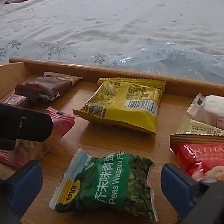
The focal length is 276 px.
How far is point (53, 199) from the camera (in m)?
0.171
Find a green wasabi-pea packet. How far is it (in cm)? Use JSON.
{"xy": [109, 184], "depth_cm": 16.5}
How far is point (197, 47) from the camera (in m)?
0.426
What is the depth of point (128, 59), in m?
0.381
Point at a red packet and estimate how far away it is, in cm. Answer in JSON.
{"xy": [213, 163], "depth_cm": 16.1}
